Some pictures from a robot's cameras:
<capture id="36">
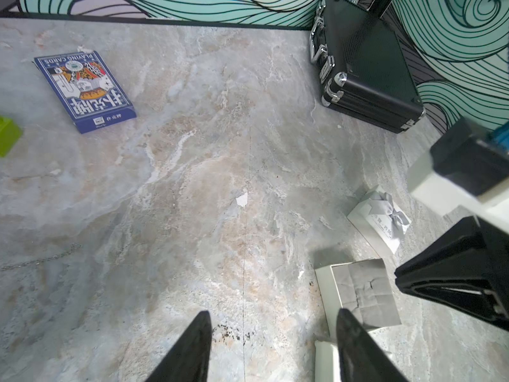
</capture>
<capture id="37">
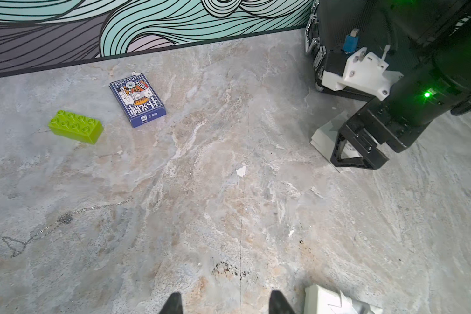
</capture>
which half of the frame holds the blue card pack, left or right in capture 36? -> left
